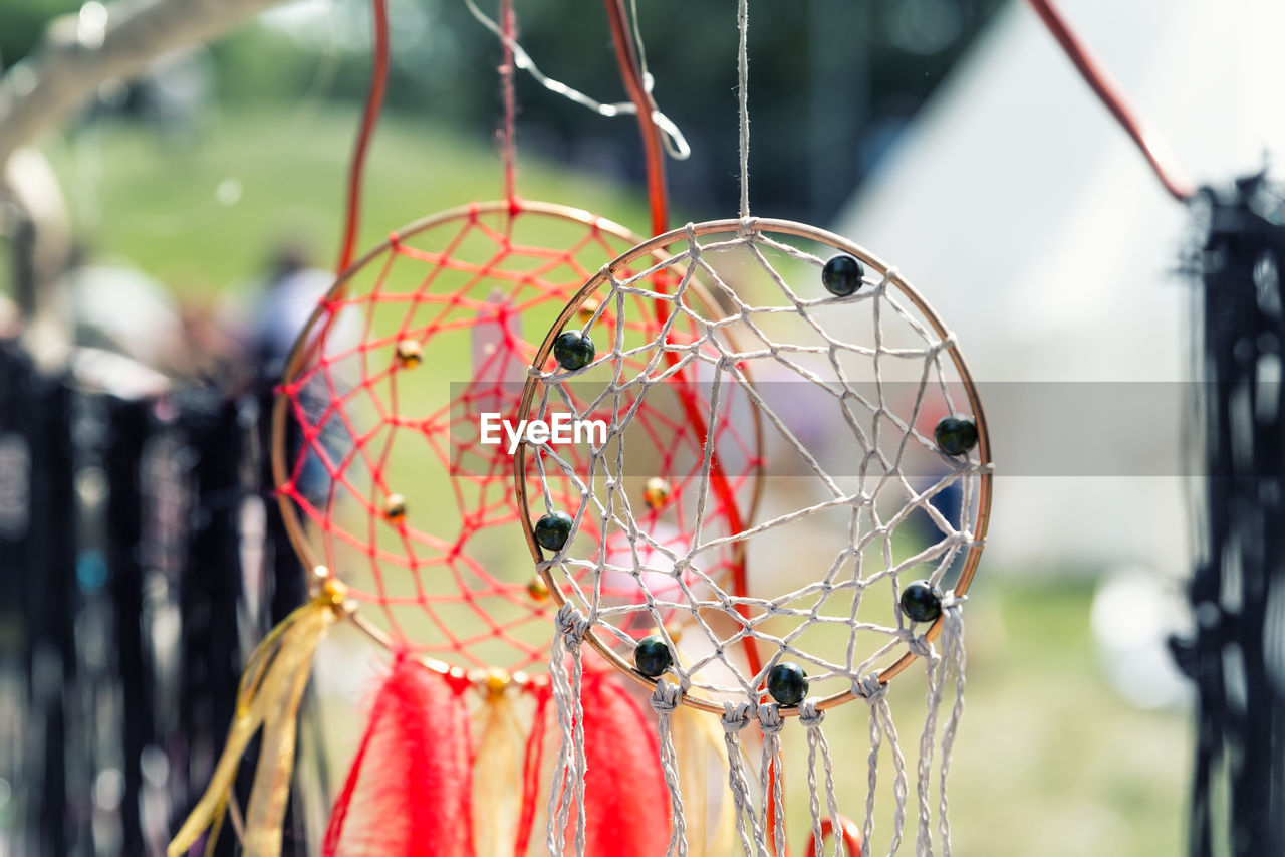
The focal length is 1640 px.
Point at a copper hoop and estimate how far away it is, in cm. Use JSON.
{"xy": [883, 271], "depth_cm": 43.4}
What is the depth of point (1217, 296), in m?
0.549
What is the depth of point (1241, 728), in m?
0.546
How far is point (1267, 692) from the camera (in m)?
0.541
